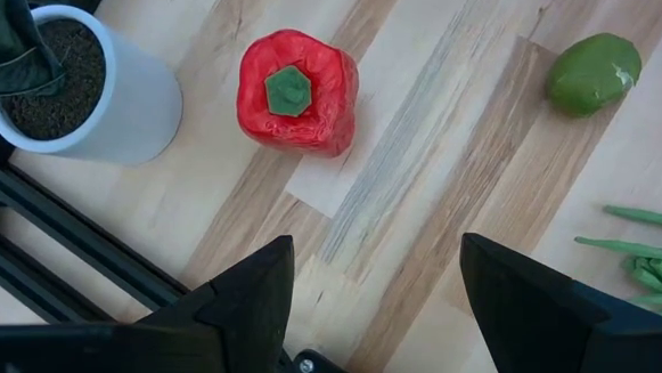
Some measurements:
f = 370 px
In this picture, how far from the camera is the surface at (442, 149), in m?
0.262 m
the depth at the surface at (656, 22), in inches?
9.7 in
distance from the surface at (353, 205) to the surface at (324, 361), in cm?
10.7 cm
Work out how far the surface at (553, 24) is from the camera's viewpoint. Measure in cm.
25.6 cm
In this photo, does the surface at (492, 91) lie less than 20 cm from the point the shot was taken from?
Nope
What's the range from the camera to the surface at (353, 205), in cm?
27.0 cm
